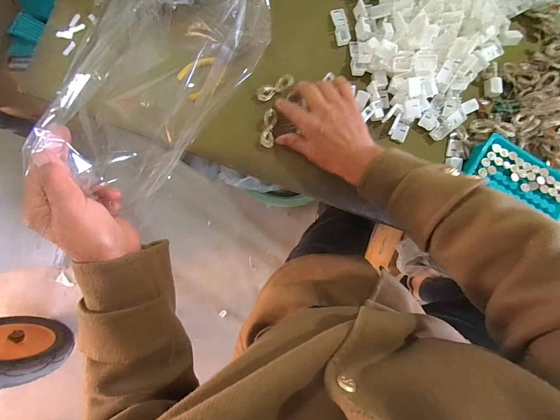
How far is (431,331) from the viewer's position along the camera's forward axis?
274mm

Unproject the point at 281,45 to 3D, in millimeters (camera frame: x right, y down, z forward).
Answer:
(2, -249, 392)

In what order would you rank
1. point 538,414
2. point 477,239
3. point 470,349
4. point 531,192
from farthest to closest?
1. point 531,192
2. point 477,239
3. point 470,349
4. point 538,414

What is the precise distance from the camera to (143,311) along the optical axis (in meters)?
0.26

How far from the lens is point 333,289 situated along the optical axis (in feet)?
1.30

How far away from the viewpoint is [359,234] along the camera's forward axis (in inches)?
23.26

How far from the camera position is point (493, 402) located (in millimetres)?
154

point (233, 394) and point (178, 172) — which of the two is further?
point (178, 172)

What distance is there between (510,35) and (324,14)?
27.1cm

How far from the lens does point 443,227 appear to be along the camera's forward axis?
26.1cm

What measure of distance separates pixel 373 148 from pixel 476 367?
0.758 ft

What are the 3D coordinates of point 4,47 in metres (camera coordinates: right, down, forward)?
(-0.945, -0.558, 0.886)

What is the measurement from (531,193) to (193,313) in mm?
1084

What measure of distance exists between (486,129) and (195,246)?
3.305ft

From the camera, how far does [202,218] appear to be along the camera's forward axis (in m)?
1.09

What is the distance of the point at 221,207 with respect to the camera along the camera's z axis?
1094 millimetres

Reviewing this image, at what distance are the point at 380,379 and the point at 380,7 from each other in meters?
0.47

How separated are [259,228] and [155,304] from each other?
0.82 metres

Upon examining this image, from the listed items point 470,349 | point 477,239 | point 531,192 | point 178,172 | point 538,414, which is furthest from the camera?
point 178,172

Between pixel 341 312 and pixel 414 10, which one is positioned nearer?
pixel 341 312

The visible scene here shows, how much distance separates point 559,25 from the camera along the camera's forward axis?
387 millimetres

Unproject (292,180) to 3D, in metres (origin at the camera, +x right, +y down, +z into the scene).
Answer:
(0.018, -0.044, 0.383)
